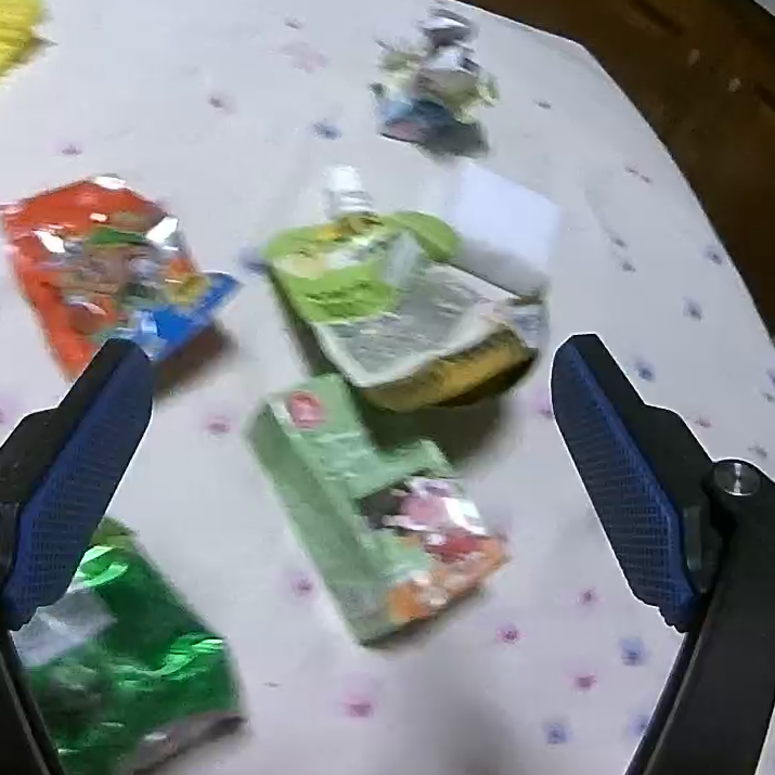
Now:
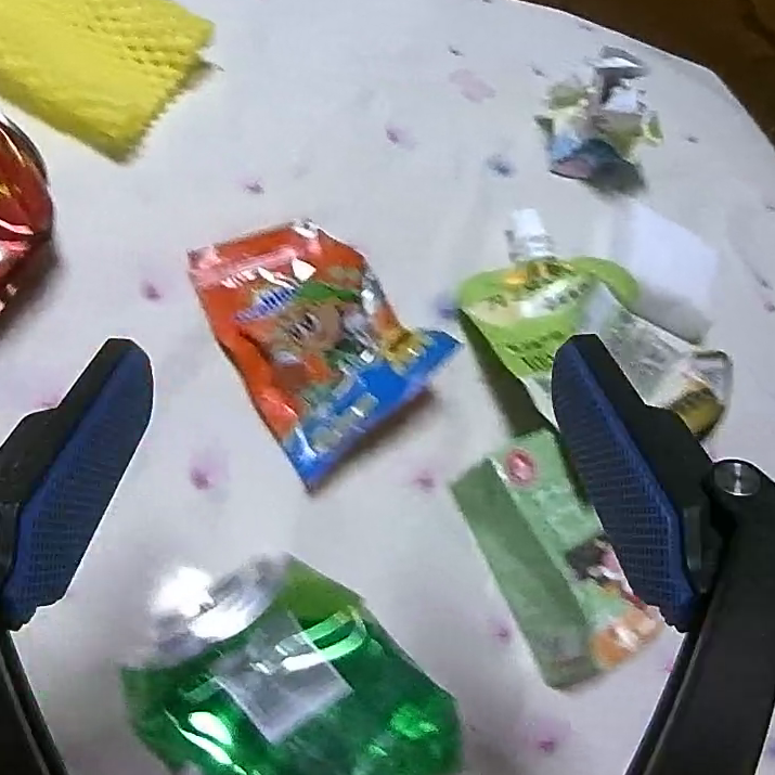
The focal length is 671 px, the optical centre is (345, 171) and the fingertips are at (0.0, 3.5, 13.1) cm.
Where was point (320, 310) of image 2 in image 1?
[107, 254]
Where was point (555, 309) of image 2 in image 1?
[364, 260]
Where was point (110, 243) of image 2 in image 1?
out of view
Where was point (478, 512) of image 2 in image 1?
[271, 458]
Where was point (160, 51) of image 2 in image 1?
out of view
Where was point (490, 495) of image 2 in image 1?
[277, 440]
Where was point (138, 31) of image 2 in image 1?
out of view
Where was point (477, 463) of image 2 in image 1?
[260, 406]
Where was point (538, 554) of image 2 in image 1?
[323, 500]
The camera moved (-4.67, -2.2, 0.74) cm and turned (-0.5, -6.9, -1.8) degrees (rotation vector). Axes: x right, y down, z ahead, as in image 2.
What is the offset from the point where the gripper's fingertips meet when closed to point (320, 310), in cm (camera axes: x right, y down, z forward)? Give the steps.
Same point in image 1: (107, 254)
Lens distortion: too large to triangulate
Estimated depth ~ 21.9 cm
Right of the camera = (x - centre x) * depth / focal length = (320 - 345) * 21.9 / 671 = -0.8 cm
Down from the camera = (y - centre y) * depth / focal length = (310 - 171) * 21.9 / 671 = 4.5 cm
Offset = (right, down, depth) - fingertips = (-0.8, 4.5, 21.9) - (0.0, 3.5, 13.1) = (-0.8, 1.0, 8.8) cm
If I closed now, would that point be between the fingertips? no
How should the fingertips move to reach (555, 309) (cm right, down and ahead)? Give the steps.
Same point in image 1: (364, 260)
Lens distortion: too large to triangulate
Estimated depth ~ 25.6 cm
Right of the camera ~ 8.4 cm
Down from the camera ~ 5.5 cm
Offset = (right, down, depth) - fingertips = (8.4, 5.5, 25.6) - (0.0, 3.5, 13.1) = (8.4, 2.0, 12.5) cm
If I closed now, would that point be between the fingertips? no
